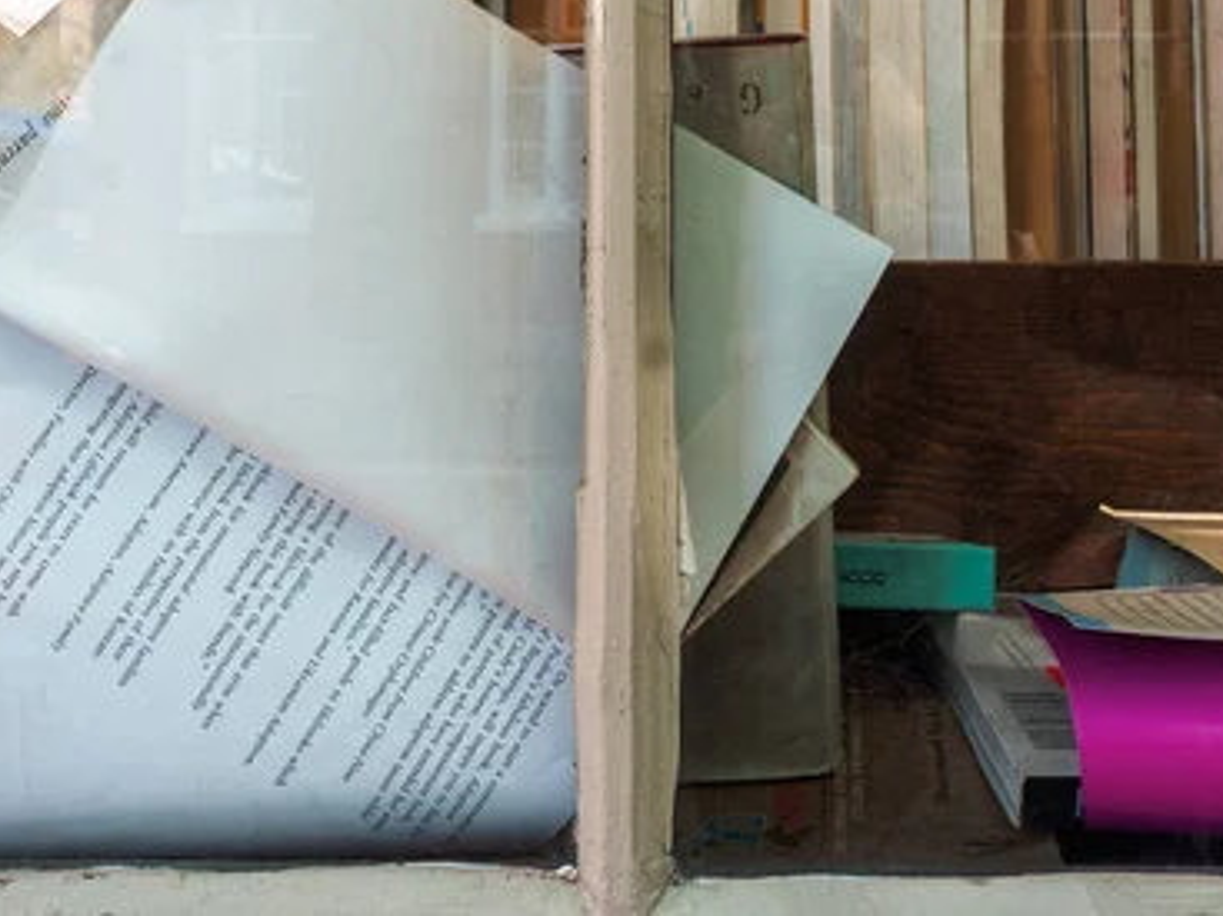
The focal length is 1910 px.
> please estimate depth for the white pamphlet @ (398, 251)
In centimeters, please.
Roughly 68.3 cm.
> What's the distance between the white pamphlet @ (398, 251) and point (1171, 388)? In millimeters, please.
Somewhere around 474 mm.
